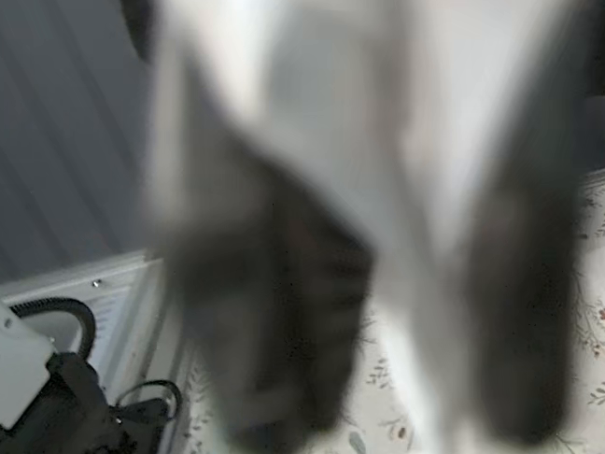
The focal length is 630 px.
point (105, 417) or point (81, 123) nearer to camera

The nearer one is point (105, 417).

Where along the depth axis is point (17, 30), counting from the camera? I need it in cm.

Point (17, 30) sits about 65 cm away.

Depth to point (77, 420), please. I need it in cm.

The depth is 48 cm.

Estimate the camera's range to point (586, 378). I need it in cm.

The depth is 47 cm.

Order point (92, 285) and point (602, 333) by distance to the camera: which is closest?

Point (602, 333), by the look of it.

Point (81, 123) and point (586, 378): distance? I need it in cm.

I get 53 cm.

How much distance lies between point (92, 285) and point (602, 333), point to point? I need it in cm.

It's about 53 cm.

